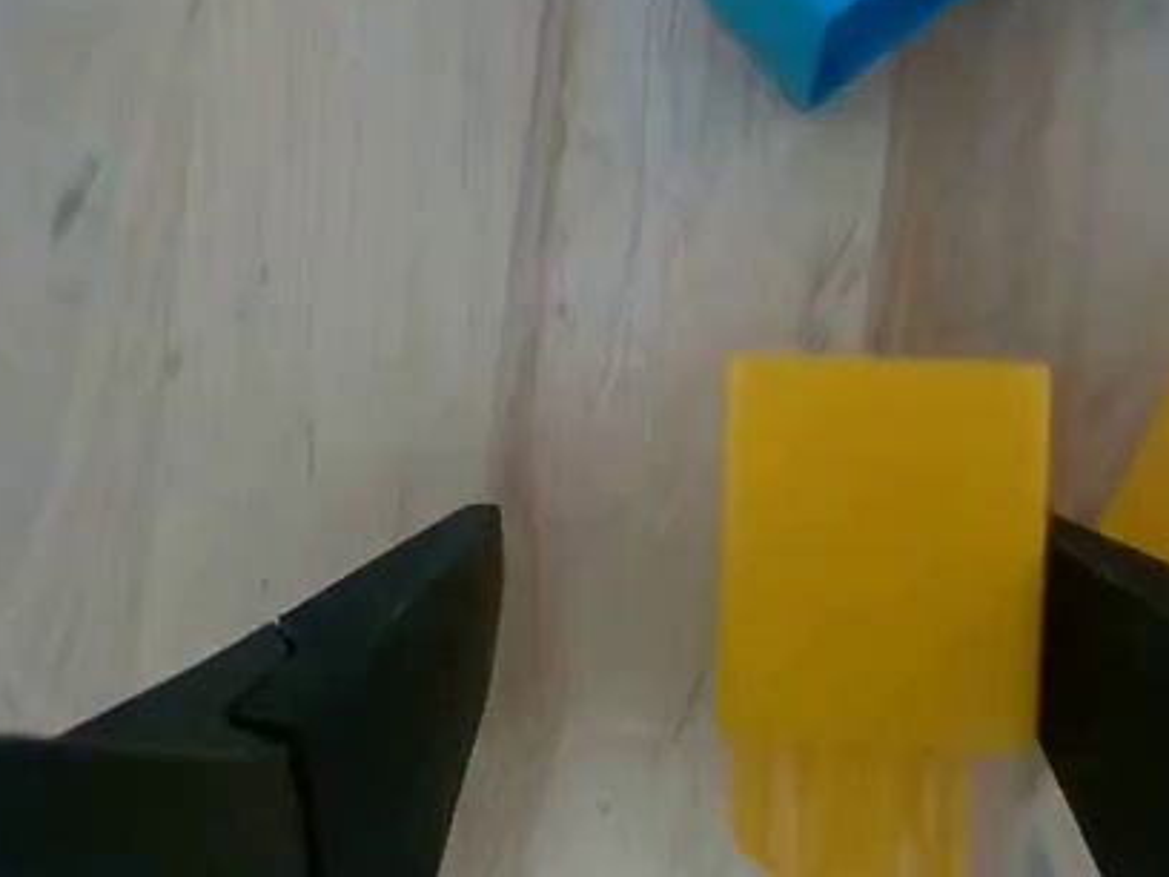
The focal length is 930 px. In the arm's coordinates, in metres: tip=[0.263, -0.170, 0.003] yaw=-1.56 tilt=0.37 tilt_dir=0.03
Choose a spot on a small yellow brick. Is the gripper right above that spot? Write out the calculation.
Small yellow brick: pixel (889, 560)
Going straight down, the gripper lands at: (735, 534)
Error right in the picture ≈ 0.014 m
Error up in the picture ≈ -0.001 m
Picture right, in the arm's axes = (cos(yaw), sin(yaw)) = (cos(-1.56), sin(-1.56)) = (0.011, -1.000)
Picture up, in the arm's axes = (-sin(yaw), cos(yaw)) = (1.000, 0.011)
Move = error right × picture right + error up × picture up = 0.014 × (0.011, -1.000) + (-0.001) × (1.000, 0.011) = (-0.001, -0.014) m
Target = tip + move = (0.263, -0.170) + (-0.001, -0.014) = (0.262, -0.184) m
Length of the move = √((-0.001)² + (-0.014)²) = 0.014 m
Lined up (within 0.02 m)? 0.014 < 0.02, so yes
